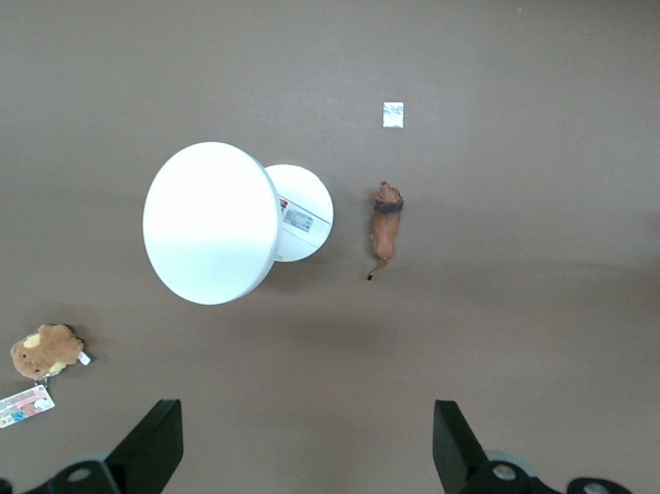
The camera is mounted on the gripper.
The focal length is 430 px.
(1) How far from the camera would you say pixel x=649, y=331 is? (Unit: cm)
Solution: 57.1 centimetres.
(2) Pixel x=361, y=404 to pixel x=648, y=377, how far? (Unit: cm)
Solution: 40.1 centimetres.
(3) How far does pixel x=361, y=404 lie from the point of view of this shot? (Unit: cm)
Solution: 58.9 centimetres.
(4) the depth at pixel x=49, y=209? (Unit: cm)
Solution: 54.7 centimetres.
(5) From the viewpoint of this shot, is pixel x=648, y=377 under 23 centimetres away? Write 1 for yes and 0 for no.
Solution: 0
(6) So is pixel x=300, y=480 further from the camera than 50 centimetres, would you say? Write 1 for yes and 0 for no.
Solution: 1
